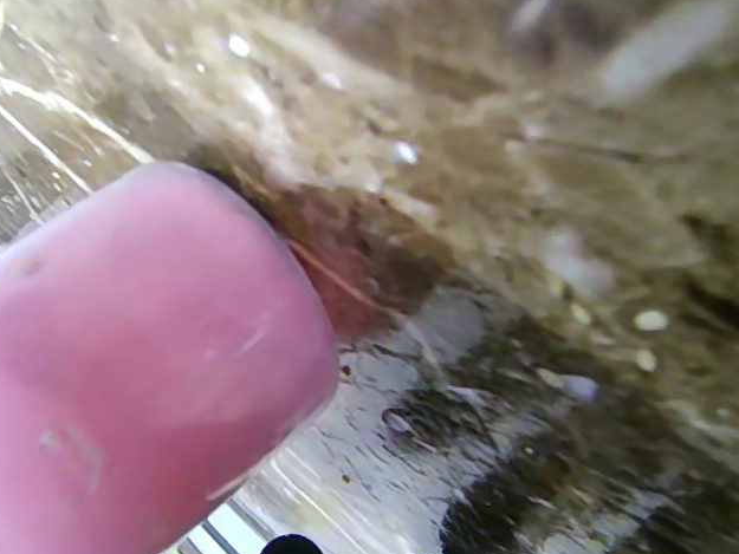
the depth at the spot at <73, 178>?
about 172 millimetres
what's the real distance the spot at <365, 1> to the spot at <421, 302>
about 44 millimetres
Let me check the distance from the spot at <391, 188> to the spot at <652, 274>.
about 31 millimetres
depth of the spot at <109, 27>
about 102 millimetres
